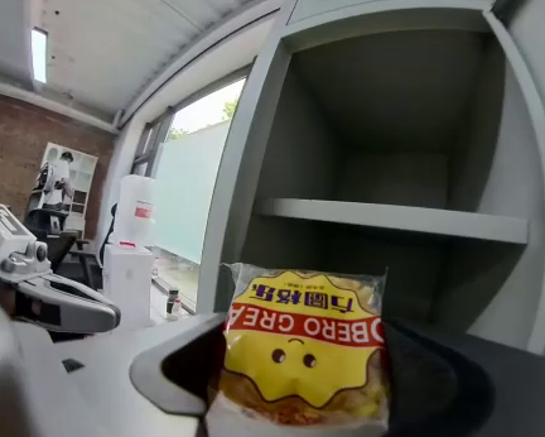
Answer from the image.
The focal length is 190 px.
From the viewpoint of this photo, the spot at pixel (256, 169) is 20 cm away.
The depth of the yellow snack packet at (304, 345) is 7 cm.
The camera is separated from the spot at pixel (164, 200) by 205 cm.
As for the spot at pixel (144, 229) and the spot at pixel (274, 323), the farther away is the spot at pixel (144, 229).
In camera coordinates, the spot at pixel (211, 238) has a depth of 19 cm.
